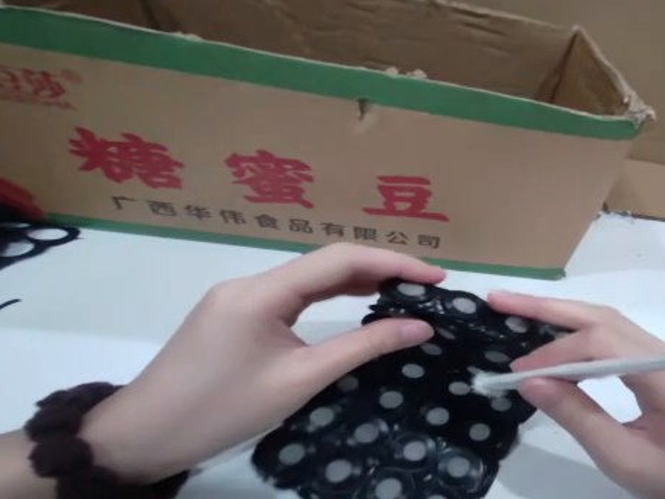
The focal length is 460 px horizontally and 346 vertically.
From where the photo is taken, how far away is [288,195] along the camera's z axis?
315 mm

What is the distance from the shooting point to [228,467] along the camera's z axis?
0.725 feet

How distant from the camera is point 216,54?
256 millimetres

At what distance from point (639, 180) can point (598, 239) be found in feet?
0.554

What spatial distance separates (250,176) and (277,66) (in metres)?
0.086

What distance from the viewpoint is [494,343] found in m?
0.175

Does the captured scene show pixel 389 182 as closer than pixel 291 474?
No

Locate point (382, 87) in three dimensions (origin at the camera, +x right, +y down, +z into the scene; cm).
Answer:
(2.5, -10.3, 23.7)

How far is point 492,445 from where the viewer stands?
201 mm

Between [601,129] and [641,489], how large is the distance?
0.711ft

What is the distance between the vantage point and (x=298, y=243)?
0.346m

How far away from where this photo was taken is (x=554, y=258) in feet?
1.010

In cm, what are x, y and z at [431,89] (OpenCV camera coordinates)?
(4.7, -10.4, 23.0)

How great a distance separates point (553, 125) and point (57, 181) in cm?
30.0

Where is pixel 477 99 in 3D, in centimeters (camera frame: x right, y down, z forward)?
(6.9, -9.9, 22.6)

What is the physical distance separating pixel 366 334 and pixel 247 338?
40 millimetres

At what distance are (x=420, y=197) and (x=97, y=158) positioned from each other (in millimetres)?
181

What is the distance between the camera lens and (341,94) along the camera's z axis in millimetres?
247

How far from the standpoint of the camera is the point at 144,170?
33.4 centimetres
